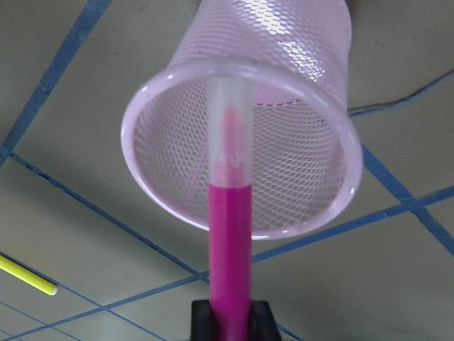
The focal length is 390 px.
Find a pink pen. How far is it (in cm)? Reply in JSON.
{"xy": [228, 93], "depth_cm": 12.0}
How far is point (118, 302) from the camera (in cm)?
56.7
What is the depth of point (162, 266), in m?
0.444
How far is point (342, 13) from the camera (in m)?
0.174
